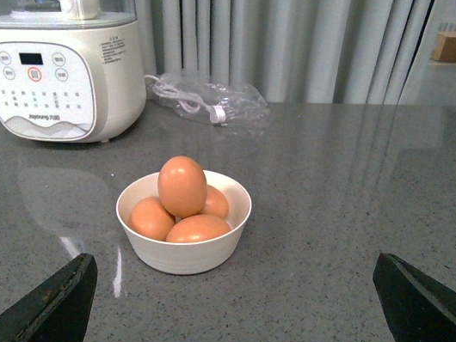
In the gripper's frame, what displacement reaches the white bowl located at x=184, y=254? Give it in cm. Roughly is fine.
2 centimetres to the left / 11 centimetres down / 13 centimetres forward
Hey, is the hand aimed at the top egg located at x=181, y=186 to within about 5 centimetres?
nope
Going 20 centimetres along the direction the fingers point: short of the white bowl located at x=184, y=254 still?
nope
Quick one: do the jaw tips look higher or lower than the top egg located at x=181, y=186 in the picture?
lower
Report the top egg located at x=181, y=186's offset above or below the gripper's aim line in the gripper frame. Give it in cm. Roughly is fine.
7 centimetres down
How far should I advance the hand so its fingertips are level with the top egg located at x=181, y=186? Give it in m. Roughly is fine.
approx. 0.17 metres
